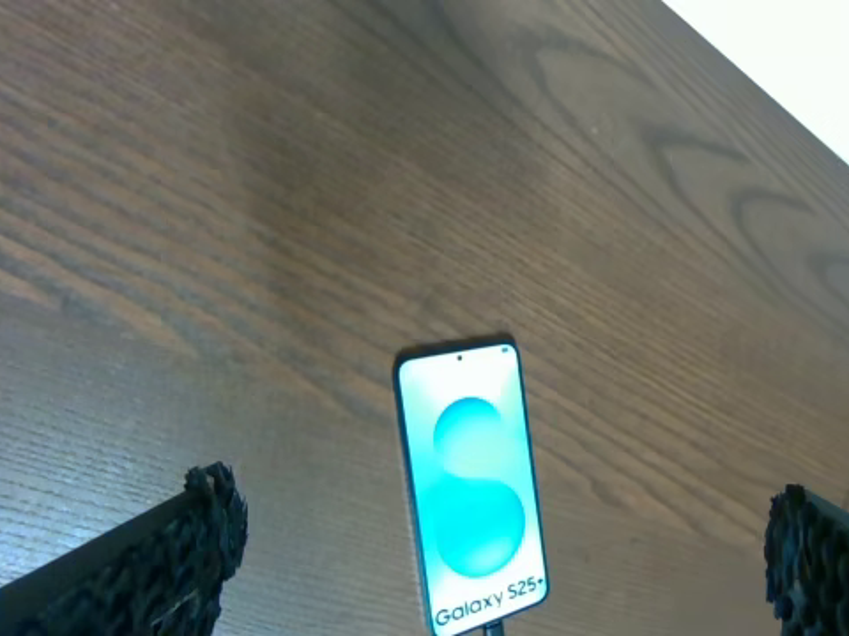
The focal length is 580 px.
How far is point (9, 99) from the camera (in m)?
0.242
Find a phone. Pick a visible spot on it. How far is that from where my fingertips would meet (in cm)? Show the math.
Where the fingertips would meet: pixel (499, 521), depth ≈ 9.5 cm
Phone: pixel (458, 382), depth ≈ 32.3 cm
Ahead = object depth − fingertip depth = 32.3 − 9.5 = 22.8 cm
Right of the fingertips ≈ -2.5 cm
Down from the fingertips ≈ 0.2 cm
Total distance = √(ahead² + right² + down²) = √(22.8² + (-2.5)² + 0.2²) = 22.9 cm
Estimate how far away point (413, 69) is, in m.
0.327
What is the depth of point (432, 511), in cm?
31.2
